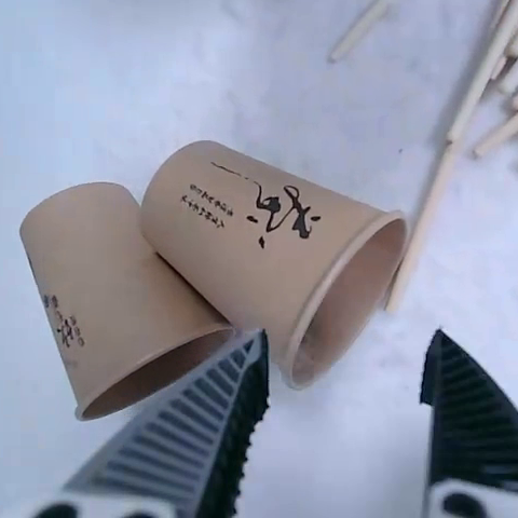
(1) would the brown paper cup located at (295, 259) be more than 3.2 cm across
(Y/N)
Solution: Y.
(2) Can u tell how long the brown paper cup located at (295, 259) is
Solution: Probably 10.0 cm.
